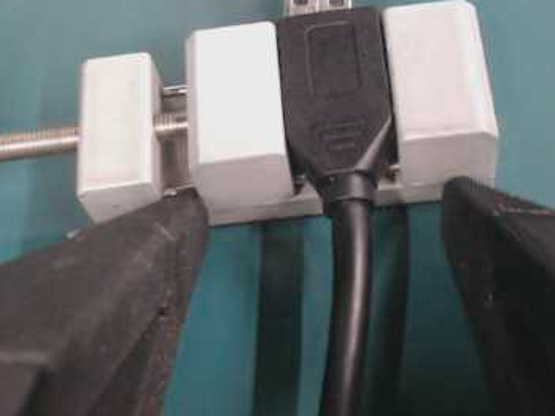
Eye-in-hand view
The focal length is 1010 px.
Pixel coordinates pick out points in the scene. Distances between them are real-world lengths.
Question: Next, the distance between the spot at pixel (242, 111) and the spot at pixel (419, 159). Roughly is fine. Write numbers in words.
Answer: three centimetres

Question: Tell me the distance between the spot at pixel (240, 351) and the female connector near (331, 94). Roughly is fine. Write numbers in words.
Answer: four centimetres

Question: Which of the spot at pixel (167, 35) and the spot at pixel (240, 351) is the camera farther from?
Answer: the spot at pixel (167, 35)

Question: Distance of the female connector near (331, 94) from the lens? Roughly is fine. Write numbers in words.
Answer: fifteen centimetres

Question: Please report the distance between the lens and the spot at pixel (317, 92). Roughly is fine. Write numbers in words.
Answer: fifteen centimetres

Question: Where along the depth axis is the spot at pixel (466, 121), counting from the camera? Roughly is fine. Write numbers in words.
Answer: fifteen centimetres

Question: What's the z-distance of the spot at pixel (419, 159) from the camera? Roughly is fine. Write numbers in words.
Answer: fifteen centimetres

